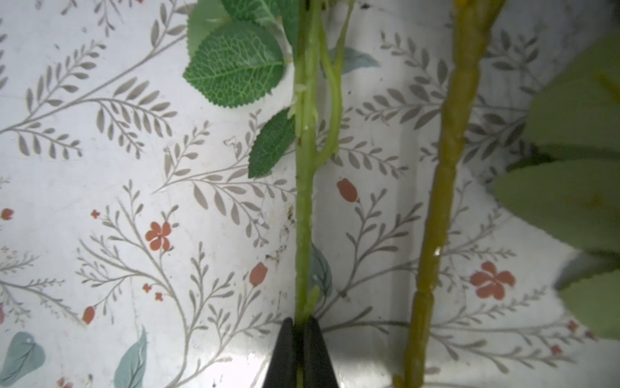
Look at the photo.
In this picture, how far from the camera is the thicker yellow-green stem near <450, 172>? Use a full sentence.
The distance from the camera to the thicker yellow-green stem near <450, 172> is 9.3 centimeters.
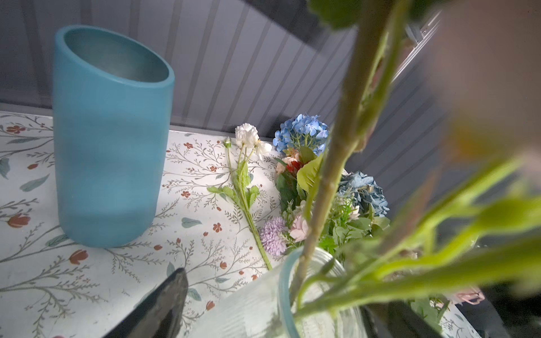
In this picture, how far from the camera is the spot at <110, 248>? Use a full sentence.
The distance from the camera to the spot at <110, 248> is 24.0 centimeters.
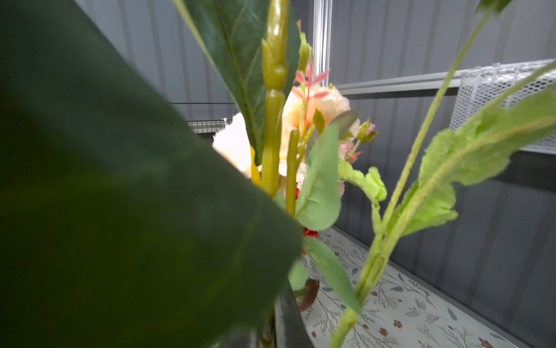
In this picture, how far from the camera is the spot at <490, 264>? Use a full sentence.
The distance from the camera to the spot at <490, 264> is 41.0 centimeters.
